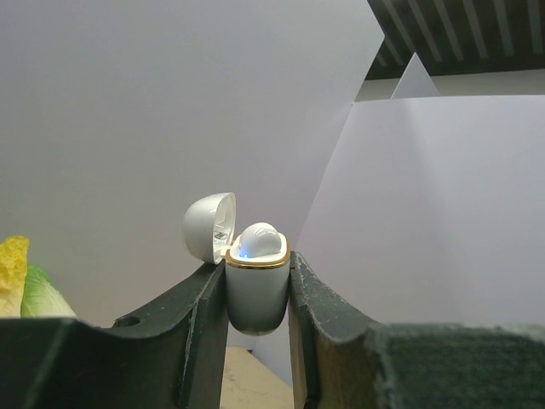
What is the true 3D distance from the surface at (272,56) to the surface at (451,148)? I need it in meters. 0.529 meters.
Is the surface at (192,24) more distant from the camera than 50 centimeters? Yes.
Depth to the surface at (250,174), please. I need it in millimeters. 908 millimeters.
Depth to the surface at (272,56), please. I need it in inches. 33.8 inches.
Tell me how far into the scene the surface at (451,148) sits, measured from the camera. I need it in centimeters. 87.3 centimeters.
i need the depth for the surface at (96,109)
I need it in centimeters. 62.4 centimeters.
